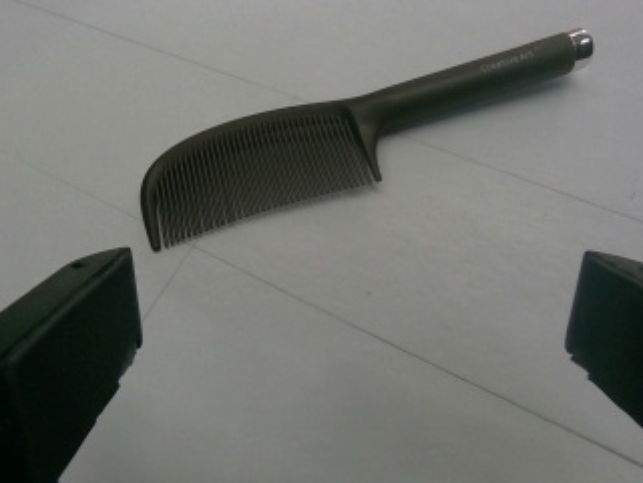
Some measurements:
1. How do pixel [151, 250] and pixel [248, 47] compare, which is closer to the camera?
pixel [151, 250]
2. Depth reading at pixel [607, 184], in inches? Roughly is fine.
8
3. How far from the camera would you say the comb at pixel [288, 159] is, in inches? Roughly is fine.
8
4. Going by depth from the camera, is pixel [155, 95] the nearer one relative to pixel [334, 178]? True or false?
False.
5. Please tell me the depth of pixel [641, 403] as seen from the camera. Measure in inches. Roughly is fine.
3
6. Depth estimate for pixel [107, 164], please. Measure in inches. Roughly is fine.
8
